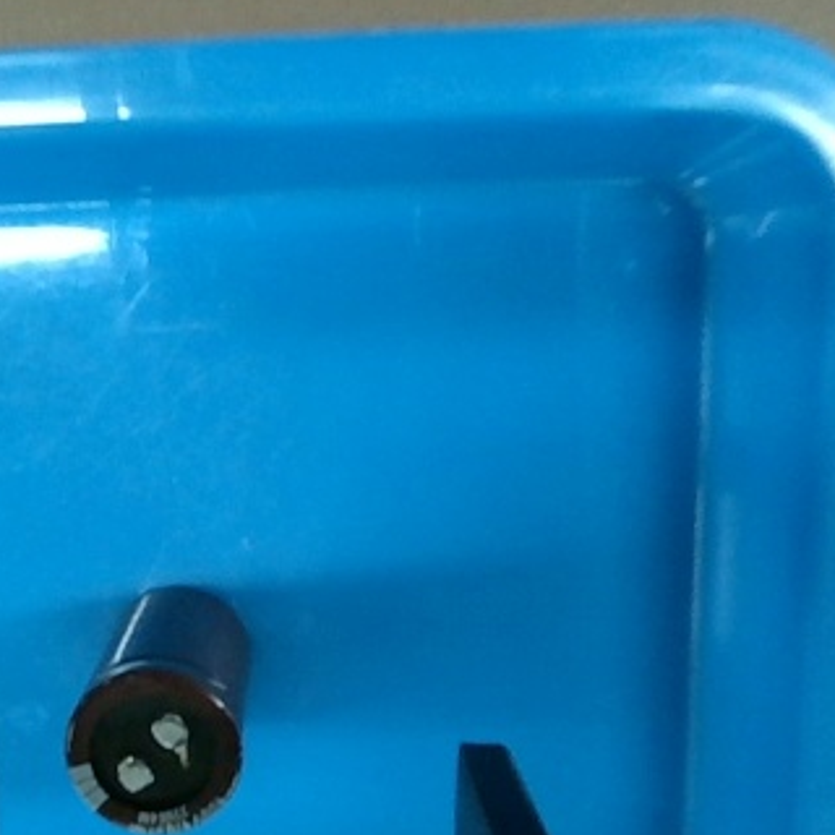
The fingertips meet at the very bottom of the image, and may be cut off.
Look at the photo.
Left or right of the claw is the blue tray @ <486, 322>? Right.
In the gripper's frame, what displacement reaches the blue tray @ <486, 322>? Right 5.0 cm, up 8.1 cm, forward 4.3 cm.
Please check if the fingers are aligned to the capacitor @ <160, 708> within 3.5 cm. Yes.
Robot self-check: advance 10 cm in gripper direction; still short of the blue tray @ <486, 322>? No.
